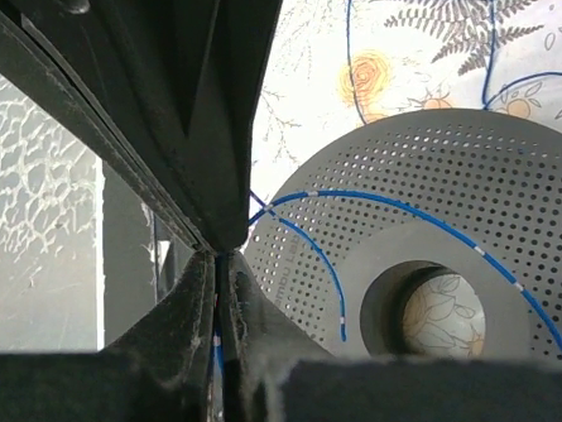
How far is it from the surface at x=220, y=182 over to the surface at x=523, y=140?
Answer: The estimated distance from the surface at x=523, y=140 to the surface at x=220, y=182 is 17.1 cm.
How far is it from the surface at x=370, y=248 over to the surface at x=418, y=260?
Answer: The estimated distance from the surface at x=418, y=260 to the surface at x=370, y=248 is 2.3 cm.
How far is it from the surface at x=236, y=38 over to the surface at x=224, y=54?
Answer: The estimated distance from the surface at x=224, y=54 to the surface at x=236, y=38 is 0.5 cm.
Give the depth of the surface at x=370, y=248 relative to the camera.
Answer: The surface at x=370, y=248 appears at a camera distance of 27.1 cm.
